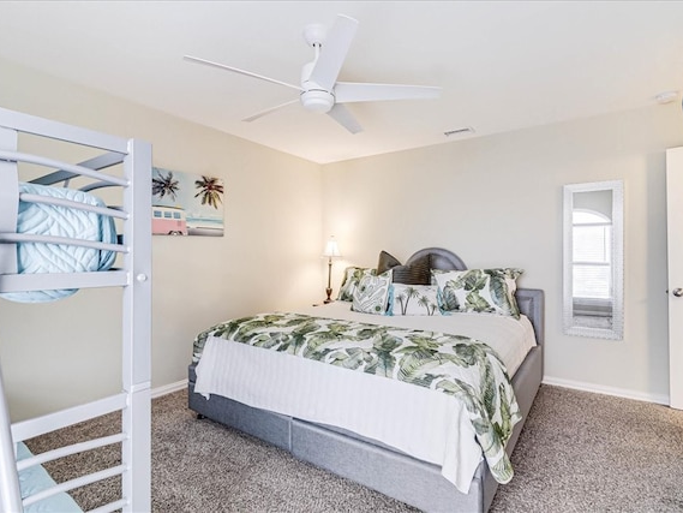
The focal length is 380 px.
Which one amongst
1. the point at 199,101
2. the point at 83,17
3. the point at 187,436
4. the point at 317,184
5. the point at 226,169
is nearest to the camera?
the point at 83,17

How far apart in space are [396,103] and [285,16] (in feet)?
4.34

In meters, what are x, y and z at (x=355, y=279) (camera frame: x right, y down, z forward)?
(0.16, 0.24, 3.97)

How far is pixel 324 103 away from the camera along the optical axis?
6.82ft

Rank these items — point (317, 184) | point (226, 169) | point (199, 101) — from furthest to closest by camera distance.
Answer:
point (317, 184) → point (226, 169) → point (199, 101)

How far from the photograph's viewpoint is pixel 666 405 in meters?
2.91

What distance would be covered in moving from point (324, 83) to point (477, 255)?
102 inches

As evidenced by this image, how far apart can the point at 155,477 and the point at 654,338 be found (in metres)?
3.77

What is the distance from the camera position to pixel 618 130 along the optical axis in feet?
10.4

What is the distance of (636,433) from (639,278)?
1294 mm

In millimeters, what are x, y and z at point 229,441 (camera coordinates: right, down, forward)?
(-720, 1198, 2477)

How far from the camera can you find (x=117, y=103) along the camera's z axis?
304 cm

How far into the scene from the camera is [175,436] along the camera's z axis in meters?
2.55

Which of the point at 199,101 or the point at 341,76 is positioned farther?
the point at 199,101

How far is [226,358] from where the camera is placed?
2.55 m

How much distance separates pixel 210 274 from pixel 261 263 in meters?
0.66

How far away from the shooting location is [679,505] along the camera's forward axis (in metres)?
1.78

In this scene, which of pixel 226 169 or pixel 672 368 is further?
pixel 226 169

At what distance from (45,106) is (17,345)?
1632 millimetres

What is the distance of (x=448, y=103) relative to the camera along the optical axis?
3.08 m

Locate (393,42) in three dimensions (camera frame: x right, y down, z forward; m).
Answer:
(0.31, -1.26, 2.22)

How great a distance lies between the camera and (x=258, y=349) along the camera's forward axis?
2402mm

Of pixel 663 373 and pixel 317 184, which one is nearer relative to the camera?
pixel 663 373
